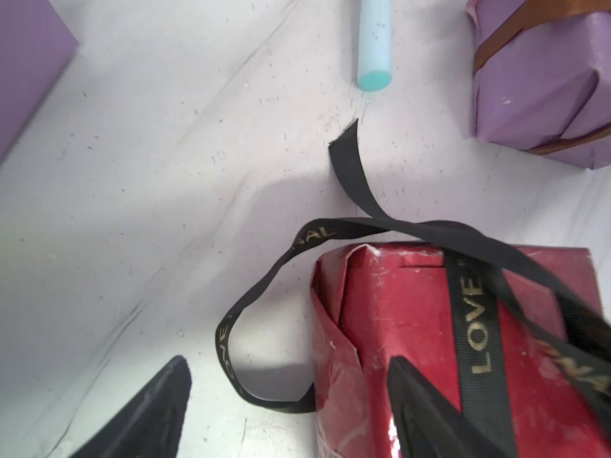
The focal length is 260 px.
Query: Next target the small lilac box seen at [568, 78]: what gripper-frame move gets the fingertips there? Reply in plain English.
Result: 0.176m right, 0.092m up and 0.124m forward in the gripper frame.
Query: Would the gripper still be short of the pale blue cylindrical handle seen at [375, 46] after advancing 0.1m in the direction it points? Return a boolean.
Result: true
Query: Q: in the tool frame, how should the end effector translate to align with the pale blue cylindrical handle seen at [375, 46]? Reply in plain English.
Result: 0.061m right and 0.113m up to line up with the pale blue cylindrical handle seen at [375, 46].
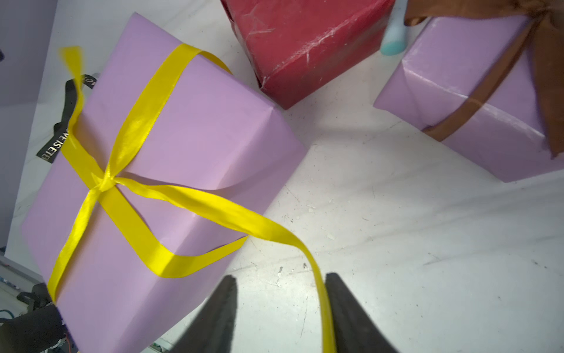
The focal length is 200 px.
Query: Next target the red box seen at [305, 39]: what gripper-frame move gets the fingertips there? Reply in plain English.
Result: 0.024m right, 0.109m up and 0.159m forward in the gripper frame.
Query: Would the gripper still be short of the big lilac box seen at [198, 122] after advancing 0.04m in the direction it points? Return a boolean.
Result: true
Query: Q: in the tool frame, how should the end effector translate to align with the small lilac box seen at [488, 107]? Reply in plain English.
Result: 0.145m right and 0.064m up to line up with the small lilac box seen at [488, 107].
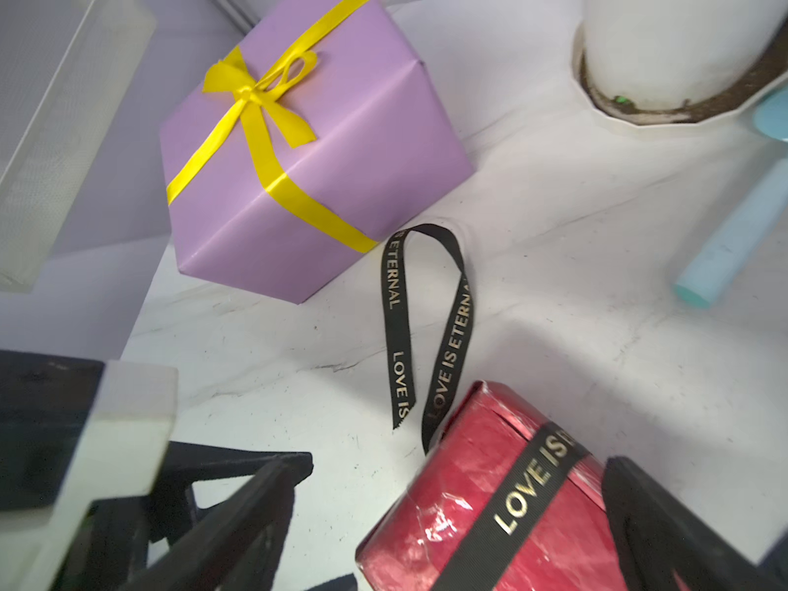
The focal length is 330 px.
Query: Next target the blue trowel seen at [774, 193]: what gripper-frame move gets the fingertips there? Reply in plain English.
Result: 0.213m right, 0.044m up and 0.156m forward in the gripper frame.
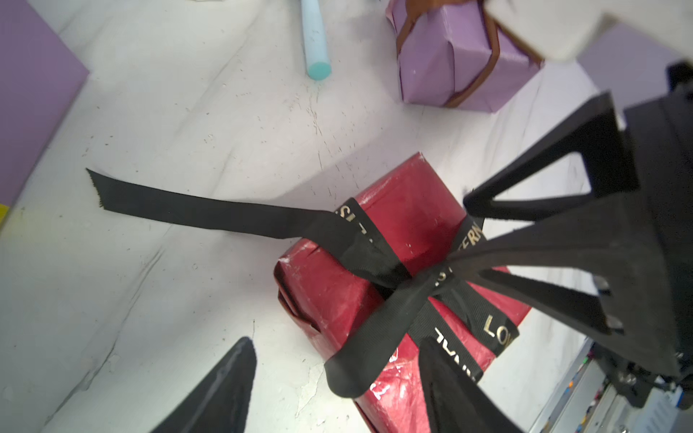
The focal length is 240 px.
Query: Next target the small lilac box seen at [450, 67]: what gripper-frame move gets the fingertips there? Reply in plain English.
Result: 0.111m right, 0.101m up and 0.219m forward in the gripper frame.
